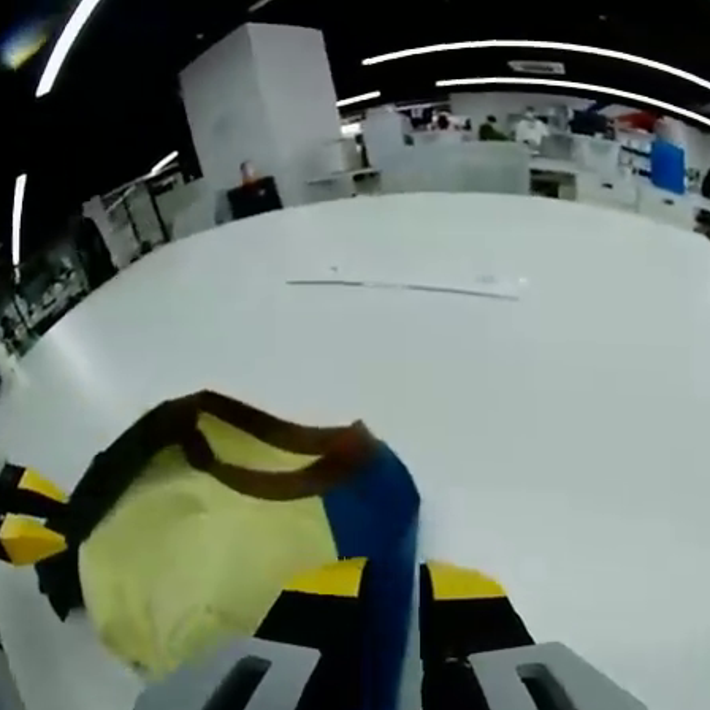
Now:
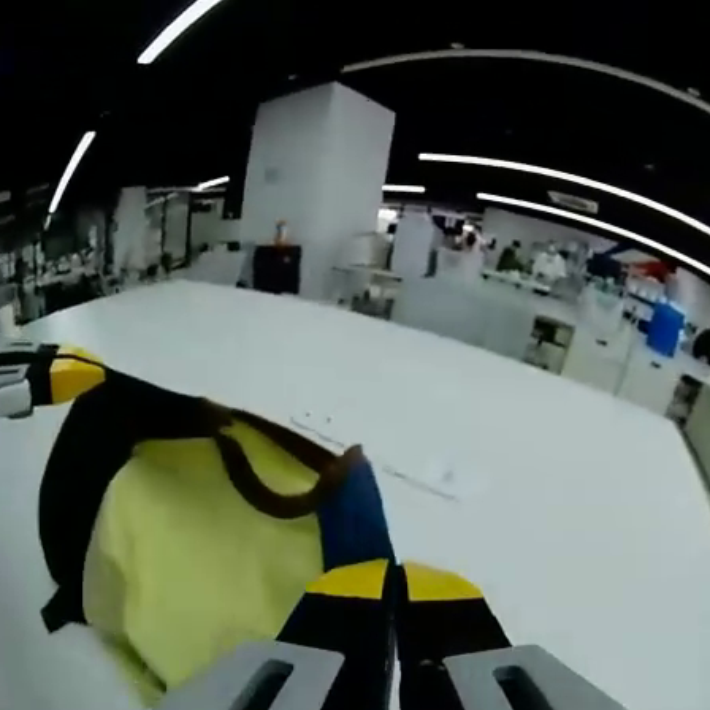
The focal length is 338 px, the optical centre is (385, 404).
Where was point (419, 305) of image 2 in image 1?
[406, 173]
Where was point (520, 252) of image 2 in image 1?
[498, 125]
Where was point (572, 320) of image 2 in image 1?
[570, 169]
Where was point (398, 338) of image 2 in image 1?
[395, 204]
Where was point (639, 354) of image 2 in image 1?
[648, 193]
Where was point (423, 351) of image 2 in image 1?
[424, 204]
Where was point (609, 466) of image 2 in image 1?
[660, 263]
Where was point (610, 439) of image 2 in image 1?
[650, 243]
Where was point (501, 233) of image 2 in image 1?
[473, 113]
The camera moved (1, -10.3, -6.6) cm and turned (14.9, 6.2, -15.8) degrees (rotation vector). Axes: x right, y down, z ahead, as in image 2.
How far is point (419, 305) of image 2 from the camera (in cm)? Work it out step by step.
Same point in image 1: (406, 173)
Lens distortion: too large to triangulate
Estimated depth ≈ 107.4 cm
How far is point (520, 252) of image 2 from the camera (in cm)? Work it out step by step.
Same point in image 1: (498, 125)
Lens distortion: too large to triangulate
Estimated depth ≈ 481.2 cm
